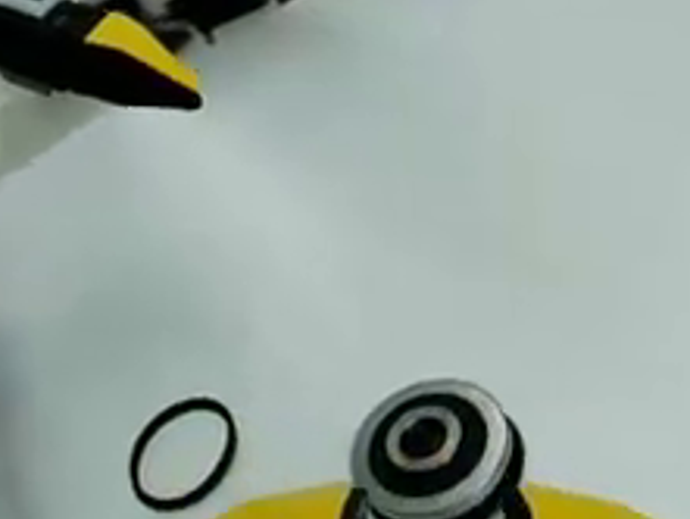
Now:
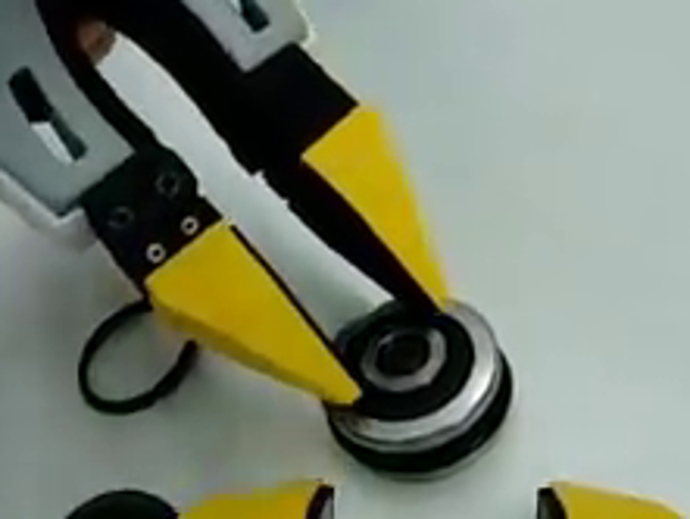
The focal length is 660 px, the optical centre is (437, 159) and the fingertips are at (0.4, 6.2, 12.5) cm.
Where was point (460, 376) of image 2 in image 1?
[475, 452]
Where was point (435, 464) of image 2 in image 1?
out of view
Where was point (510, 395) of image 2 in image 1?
[522, 462]
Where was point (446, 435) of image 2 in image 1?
[465, 505]
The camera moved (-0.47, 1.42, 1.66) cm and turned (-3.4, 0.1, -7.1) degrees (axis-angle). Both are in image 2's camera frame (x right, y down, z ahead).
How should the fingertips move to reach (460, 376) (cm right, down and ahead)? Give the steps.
In image 1: (475, 452)
Lens distortion: too large to triangulate
Depth ≈ 13.6 cm
Right of the camera = (x - centre x) · depth / focal length = (460 - 437) · 13.6 / 660 = 0.5 cm
Down from the camera = (y - centre y) · depth / focal length = (376 - 159) · 13.6 / 660 = 4.5 cm
From the fingertips = (right, down, depth) - fingertips = (0.5, 4.5, 13.6) - (0.4, 6.2, 12.5) = (0.1, -1.7, 1.1) cm
Between the fingers? maybe
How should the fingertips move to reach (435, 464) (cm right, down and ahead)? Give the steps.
In image 1: out of view, so can't triangulate
Depth ≈ 13.3 cm
Right of the camera ≈ 0.0 cm
Down from the camera ≈ 6.6 cm
From the fingertips = (right, down, depth) - fingertips = (0.0, 6.6, 13.3) - (0.4, 6.2, 12.5) = (-0.4, 0.4, 0.8) cm
Between the fingers? maybe
